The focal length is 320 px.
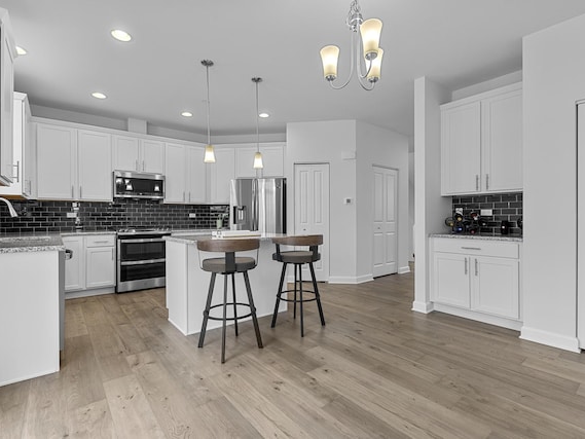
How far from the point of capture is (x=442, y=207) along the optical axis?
12.8ft

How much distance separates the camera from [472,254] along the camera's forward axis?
3330 mm

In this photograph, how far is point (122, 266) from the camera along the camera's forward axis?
14.7ft

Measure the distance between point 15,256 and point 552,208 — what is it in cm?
410

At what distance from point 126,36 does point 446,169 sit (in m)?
3.57

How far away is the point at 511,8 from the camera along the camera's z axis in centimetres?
249

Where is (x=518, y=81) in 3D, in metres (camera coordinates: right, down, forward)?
(2.44, -1.49, 3.49)

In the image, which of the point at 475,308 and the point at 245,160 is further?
the point at 245,160

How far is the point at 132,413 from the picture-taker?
5.65 ft

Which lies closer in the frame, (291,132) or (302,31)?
(302,31)

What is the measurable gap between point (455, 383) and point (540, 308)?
1328 millimetres

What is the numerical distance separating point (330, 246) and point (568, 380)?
335 centimetres

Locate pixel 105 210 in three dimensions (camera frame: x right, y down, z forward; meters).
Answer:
(-2.95, -0.15, 4.90)

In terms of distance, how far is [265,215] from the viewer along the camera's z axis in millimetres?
5271

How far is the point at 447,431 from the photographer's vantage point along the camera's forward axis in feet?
5.30

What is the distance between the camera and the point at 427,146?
12.1ft

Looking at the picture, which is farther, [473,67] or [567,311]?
[473,67]

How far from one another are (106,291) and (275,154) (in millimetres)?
3375

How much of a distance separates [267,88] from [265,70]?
49 cm

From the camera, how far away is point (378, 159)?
220 inches

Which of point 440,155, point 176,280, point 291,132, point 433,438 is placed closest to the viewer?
point 433,438

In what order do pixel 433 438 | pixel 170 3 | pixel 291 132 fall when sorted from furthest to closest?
pixel 291 132
pixel 170 3
pixel 433 438

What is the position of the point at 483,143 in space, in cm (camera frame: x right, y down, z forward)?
(207, -82, 349)
